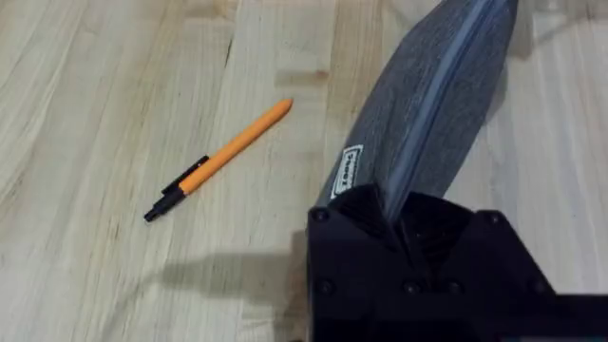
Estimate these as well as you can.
Prompt: Which one is more distant from the lens: the spot at pixel 297,104 or the spot at pixel 112,323? Return JSON.
Response: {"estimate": "spot at pixel 297,104"}

Prompt: What's the length of the vector from the spot at pixel 205,199 to the spot at pixel 329,126 (mm)? Return JSON.
Response: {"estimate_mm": 116}

Prompt: Tell me the distance from the viewpoint to the spot at pixel 329,126. Give it in mm. Return JSON.
Response: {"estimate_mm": 288}

Prompt: the spot at pixel 579,222 or the spot at pixel 146,31 nearer to camera
Return JSON.
Response: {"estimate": "spot at pixel 579,222"}

